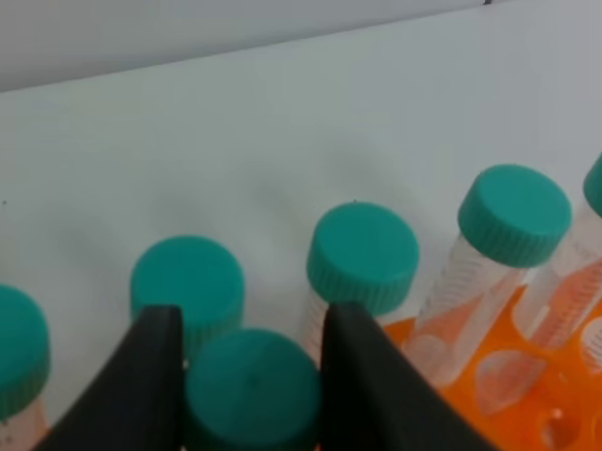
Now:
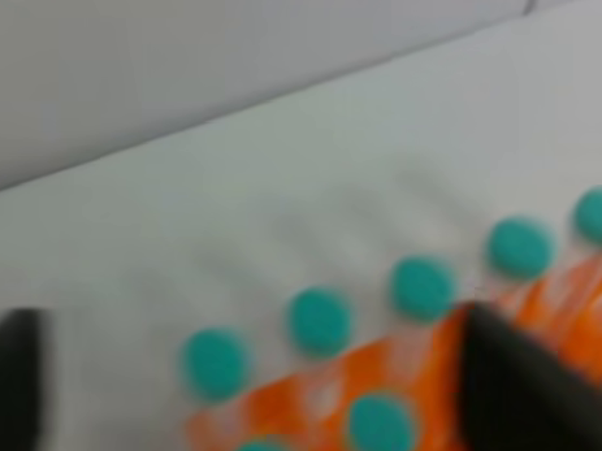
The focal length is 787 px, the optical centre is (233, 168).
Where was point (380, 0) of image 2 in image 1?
out of view
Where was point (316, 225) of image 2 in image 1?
[241, 189]
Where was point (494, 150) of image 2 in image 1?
[474, 124]
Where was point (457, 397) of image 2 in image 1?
on the gripper
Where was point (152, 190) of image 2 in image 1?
[25, 124]
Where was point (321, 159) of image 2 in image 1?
[256, 113]
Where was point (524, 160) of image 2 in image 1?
[511, 139]
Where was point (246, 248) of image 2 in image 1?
[142, 208]
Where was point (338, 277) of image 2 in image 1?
[264, 255]
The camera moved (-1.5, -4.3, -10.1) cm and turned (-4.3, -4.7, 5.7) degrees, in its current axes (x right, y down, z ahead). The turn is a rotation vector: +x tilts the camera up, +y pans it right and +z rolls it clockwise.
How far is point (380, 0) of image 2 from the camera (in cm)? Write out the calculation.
In image 1: out of view, so can't triangulate
Depth ≈ 41.3 cm
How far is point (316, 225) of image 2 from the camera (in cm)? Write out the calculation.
In image 1: (241, 189)
Lens distortion: small
Corrected for the turn = (241, 189) rotated by (4.3, 4.7, -5.7) degrees = (305, 126)
Shift in y = 126 - 225 = -99 px
Pixels from centre = 126 - 168 = -42 px
Depth = (focal length × move down - pixels from centre × move ahead) / shift = (787 × (-4.3) - (-42) × (-10.1)) / (-99) = (-3384.1 - 424.2) / (-99) = -3808.3 / (-99) = 38.5 cm
